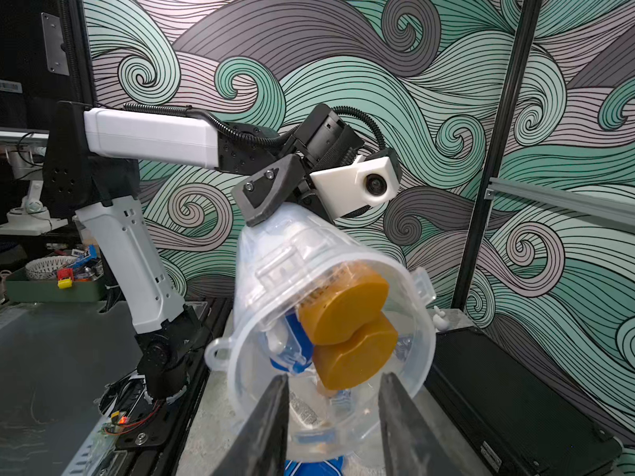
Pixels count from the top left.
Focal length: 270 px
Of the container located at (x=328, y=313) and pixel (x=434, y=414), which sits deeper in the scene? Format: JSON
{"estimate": "pixel (x=434, y=414)"}

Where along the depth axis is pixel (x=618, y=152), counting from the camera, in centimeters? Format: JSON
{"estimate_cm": 47.0}

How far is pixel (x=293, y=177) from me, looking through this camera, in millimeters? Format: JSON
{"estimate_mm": 223}

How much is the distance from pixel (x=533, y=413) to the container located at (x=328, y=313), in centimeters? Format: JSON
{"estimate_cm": 56.4}

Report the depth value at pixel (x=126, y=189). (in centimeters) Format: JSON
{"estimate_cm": 41.1}

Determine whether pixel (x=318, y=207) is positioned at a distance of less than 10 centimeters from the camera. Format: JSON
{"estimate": false}

